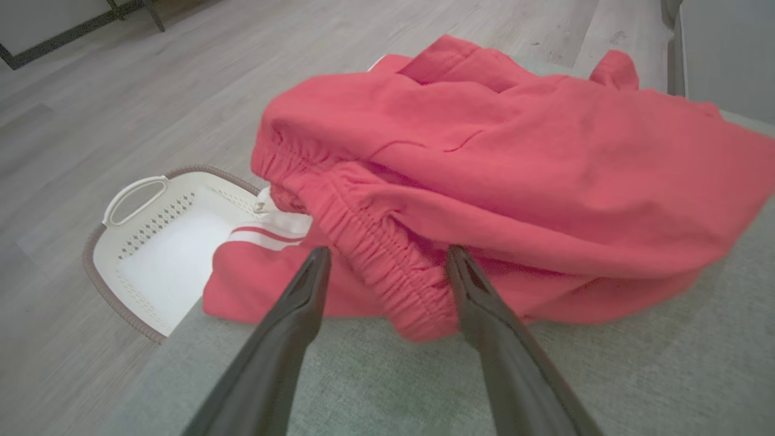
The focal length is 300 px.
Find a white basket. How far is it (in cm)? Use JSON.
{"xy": [152, 223], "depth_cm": 52.7}
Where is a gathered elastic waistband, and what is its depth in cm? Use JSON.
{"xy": [375, 248], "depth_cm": 11.4}
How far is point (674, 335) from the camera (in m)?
0.134
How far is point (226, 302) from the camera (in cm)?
17.1
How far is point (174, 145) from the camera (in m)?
0.813
